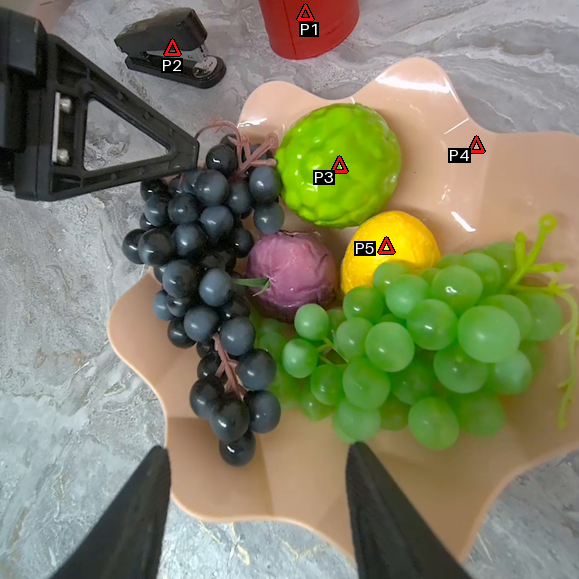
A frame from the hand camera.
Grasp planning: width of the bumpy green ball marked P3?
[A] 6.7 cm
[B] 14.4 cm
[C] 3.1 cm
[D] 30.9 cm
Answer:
[A]
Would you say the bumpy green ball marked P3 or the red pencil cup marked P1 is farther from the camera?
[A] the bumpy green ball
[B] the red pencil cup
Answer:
[B]
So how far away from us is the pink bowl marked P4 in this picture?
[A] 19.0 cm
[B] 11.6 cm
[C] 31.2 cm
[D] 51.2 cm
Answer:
[A]
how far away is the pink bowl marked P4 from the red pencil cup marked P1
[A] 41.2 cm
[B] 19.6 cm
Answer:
[B]
